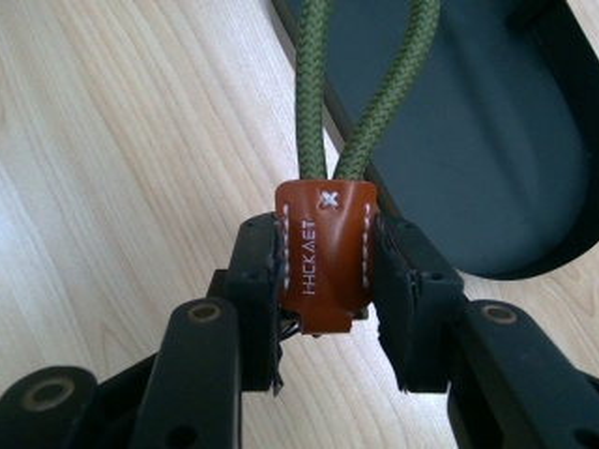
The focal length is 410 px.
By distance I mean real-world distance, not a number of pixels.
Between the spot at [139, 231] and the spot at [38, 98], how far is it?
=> They're about 0.104 m apart.
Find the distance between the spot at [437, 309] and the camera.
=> Around 0.075 m.
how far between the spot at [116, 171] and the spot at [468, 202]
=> Straight line: 0.225 m.
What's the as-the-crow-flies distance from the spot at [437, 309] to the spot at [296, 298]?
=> Approximately 0.034 m.
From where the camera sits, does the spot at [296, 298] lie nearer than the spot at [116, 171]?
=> Yes.
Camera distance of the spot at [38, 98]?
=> Its depth is about 0.248 m.
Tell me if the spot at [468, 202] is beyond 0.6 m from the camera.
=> No.
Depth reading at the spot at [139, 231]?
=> Estimated at 0.249 m.
